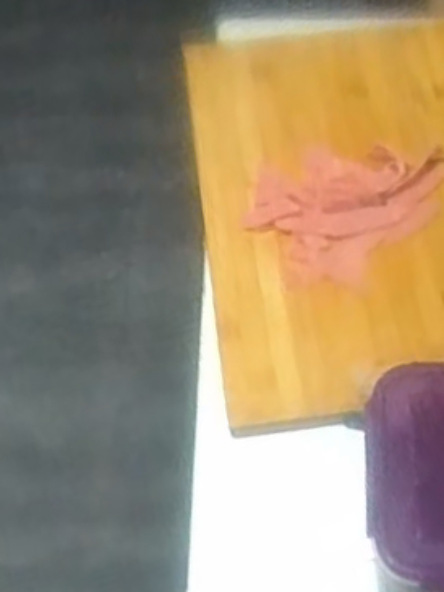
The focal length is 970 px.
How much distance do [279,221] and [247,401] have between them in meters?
0.165

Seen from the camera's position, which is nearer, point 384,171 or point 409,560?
point 409,560

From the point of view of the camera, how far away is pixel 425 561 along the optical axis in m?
0.525

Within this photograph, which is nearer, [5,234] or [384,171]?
[384,171]

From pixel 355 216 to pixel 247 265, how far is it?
0.097 metres

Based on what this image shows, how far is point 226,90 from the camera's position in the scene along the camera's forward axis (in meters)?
0.863

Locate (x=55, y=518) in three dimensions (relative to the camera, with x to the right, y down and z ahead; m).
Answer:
(-0.279, 0.376, 1.647)

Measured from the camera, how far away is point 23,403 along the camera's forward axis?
1792 millimetres

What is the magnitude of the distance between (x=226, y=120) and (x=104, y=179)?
49.46 inches

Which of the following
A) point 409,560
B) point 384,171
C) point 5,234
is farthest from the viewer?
point 5,234

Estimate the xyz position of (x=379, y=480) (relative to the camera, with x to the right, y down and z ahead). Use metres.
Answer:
(0.093, 0.109, 0.559)

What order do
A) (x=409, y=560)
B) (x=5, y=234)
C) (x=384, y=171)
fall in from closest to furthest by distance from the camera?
(x=409, y=560)
(x=384, y=171)
(x=5, y=234)

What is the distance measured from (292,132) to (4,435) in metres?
1.084

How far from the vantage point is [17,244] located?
1.997 m

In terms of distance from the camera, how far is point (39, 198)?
2067mm

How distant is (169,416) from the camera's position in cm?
171.2

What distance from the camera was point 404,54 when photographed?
2.873 feet

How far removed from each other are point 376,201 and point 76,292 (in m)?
1.206

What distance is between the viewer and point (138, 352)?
1814 mm

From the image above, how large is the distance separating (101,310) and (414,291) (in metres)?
1.214

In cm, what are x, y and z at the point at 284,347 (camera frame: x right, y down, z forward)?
(4.8, 4.0, 73.6)

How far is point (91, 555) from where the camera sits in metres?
1.586
